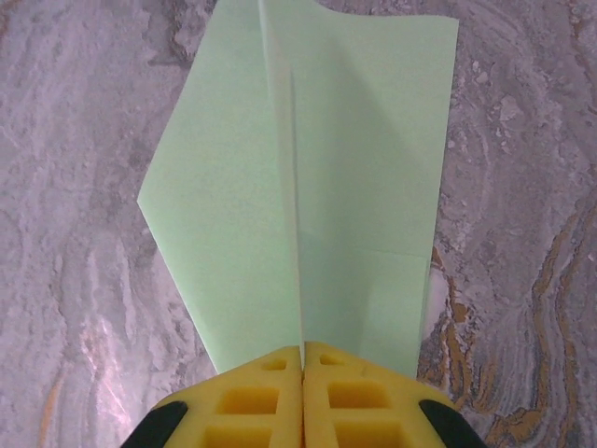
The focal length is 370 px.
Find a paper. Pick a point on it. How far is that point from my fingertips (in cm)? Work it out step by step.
Where the fingertips would meet: pixel (303, 362), depth ≈ 9.3 cm
Paper: pixel (289, 193), depth ≈ 12.1 cm
Forward = object depth - fingertip depth = 12.1 - 9.3 = 2.8 cm
Right of the fingertips ≈ -0.4 cm
Down from the fingertips ≈ -4.6 cm
Distance = sqrt(forward^2 + right^2 + down^2) = sqrt(2.8^2 + (-0.4)^2 + (-4.6)^2) = 5.4 cm
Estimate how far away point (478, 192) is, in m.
0.12
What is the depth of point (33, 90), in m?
0.15
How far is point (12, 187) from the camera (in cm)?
13.1
